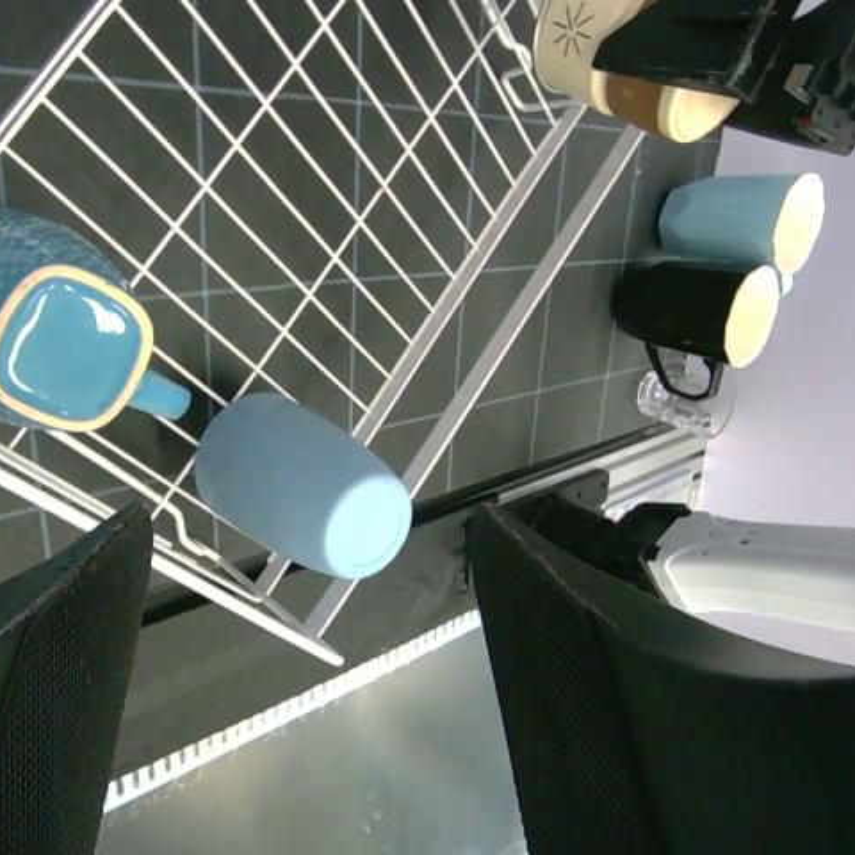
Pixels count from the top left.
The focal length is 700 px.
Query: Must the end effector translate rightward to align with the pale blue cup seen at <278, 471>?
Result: no
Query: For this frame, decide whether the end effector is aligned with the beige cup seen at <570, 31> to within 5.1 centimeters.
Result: no
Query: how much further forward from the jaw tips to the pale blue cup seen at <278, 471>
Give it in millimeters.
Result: About 113 millimeters along the axis.
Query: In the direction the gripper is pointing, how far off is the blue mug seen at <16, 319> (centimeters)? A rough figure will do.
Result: 8 centimeters more.
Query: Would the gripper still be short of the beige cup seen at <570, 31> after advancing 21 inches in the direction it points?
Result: no
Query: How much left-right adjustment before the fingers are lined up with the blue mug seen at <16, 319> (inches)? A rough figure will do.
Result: Just about 3 inches to the left.
